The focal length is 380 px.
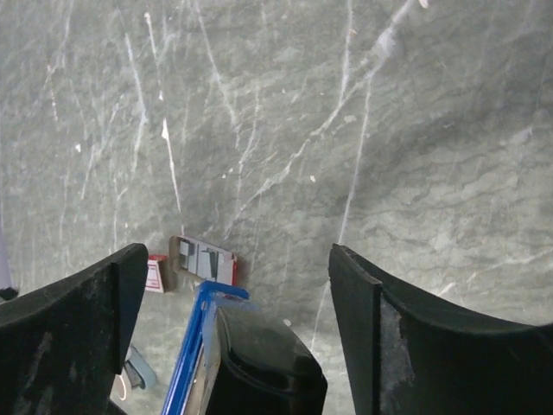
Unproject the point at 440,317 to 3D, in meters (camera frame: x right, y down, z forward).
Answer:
(0.031, 0.021, 0.074)

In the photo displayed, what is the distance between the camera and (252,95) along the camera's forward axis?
0.324m

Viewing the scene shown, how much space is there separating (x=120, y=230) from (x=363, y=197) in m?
0.317

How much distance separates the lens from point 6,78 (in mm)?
580

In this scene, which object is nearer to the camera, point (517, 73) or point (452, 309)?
point (452, 309)

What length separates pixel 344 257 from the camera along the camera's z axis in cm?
12.6

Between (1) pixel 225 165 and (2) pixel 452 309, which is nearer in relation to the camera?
(2) pixel 452 309

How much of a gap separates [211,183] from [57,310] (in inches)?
11.32

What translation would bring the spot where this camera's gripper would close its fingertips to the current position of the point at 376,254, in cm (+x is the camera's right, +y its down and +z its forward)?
(8.9, 1.7, 13.6)

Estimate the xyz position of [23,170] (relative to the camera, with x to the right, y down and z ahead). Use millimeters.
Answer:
(-419, -61, 590)

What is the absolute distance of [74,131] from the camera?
1.599ft

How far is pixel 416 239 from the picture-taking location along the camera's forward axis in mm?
267

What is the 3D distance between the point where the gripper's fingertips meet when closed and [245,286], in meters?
0.218

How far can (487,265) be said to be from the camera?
246 mm

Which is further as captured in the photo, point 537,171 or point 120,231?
point 120,231

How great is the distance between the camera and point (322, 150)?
29.6 cm

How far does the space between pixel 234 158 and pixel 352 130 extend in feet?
0.377

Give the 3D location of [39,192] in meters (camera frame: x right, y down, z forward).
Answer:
(-0.378, -0.024, 0.569)

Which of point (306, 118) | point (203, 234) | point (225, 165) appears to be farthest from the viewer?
point (203, 234)

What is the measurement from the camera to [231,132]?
1.124 ft

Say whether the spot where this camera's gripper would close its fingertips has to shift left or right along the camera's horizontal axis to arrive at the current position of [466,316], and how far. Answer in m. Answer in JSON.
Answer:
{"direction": "right", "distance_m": 0.053}

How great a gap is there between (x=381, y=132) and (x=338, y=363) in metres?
0.189

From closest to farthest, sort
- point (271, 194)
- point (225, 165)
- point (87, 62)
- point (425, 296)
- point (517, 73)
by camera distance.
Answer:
point (425, 296)
point (517, 73)
point (271, 194)
point (225, 165)
point (87, 62)

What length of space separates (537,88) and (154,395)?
50.0 cm

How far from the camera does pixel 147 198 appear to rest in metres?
0.421

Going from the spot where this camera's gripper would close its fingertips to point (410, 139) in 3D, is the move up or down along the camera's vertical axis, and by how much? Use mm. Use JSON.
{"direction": "up", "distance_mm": 64}

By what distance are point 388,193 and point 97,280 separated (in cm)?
21.7
